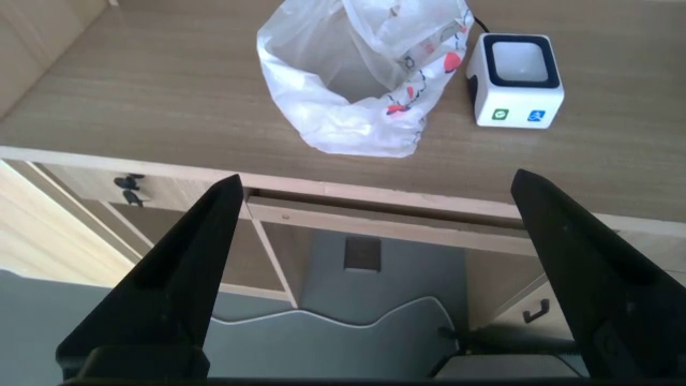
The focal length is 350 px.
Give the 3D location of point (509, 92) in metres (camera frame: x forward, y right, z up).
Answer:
(0.423, 0.200, 0.131)

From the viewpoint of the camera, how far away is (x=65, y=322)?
1.045 m

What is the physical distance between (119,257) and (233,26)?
0.552 m

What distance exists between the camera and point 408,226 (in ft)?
1.693

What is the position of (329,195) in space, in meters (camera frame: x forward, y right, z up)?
(0.427, -0.018, 0.006)

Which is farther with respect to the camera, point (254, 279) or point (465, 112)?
point (254, 279)

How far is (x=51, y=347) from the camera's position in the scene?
101.2cm

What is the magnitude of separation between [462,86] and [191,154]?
0.386 m

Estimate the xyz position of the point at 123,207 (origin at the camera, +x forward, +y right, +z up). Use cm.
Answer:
(64.6, -41.0, -1.2)

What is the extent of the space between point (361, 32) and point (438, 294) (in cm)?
80.6

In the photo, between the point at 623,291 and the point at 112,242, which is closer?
the point at 623,291

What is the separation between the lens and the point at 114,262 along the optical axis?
79.6 centimetres

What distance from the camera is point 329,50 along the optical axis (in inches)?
20.26

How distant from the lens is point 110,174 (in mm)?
478

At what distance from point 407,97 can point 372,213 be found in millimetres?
178

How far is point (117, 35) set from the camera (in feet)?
1.849

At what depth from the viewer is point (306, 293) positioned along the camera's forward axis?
42.28 inches

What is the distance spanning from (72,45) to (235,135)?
34.6cm

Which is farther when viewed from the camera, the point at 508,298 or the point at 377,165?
the point at 508,298

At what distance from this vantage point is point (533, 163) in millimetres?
436

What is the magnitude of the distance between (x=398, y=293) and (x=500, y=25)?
75.8 centimetres

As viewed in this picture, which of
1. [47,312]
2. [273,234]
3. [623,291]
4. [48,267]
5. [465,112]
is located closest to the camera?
[623,291]

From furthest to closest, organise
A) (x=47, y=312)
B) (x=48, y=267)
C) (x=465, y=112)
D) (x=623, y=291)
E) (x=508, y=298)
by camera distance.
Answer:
(x=47, y=312) → (x=48, y=267) → (x=508, y=298) → (x=465, y=112) → (x=623, y=291)
